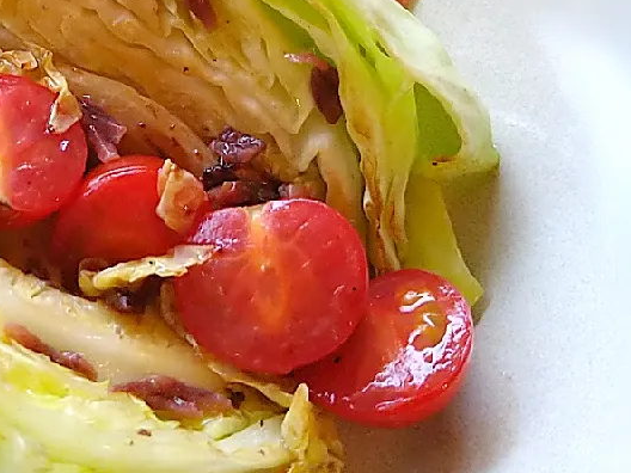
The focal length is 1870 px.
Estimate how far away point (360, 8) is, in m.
0.299
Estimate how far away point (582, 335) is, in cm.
28.3
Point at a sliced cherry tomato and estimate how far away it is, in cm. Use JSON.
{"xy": [274, 284], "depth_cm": 28.1}
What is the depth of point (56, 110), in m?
0.297
